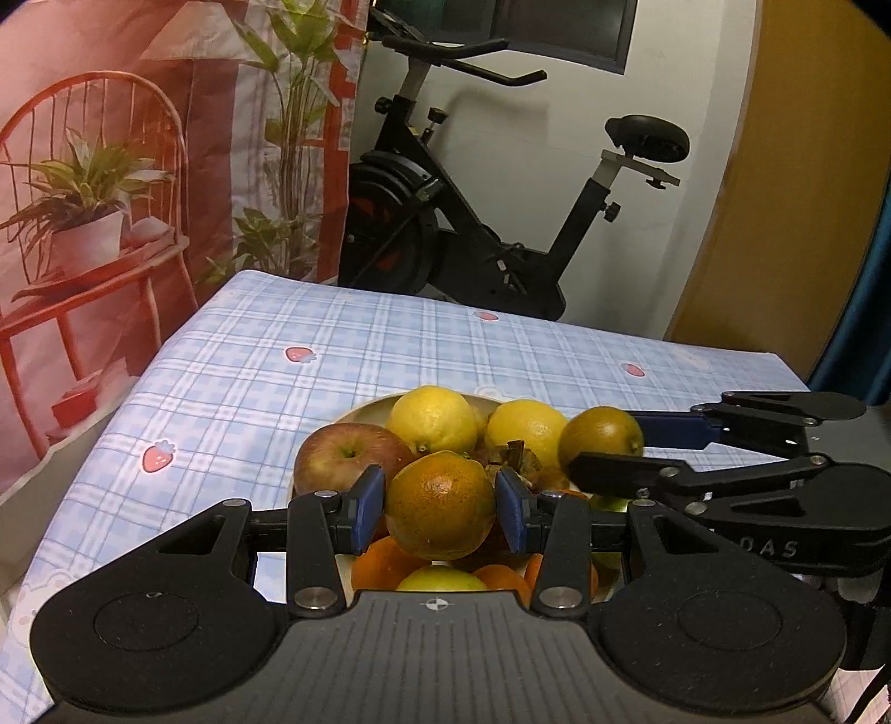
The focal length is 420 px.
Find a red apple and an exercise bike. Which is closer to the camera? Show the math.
Red apple: at (332, 458), depth ~ 20.0 cm
Exercise bike: at (397, 250), depth ~ 116.6 cm
Comparison: 20.0 < 116.6
Answer: red apple
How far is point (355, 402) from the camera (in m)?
0.326
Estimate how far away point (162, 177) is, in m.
0.551
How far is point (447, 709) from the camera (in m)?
0.039
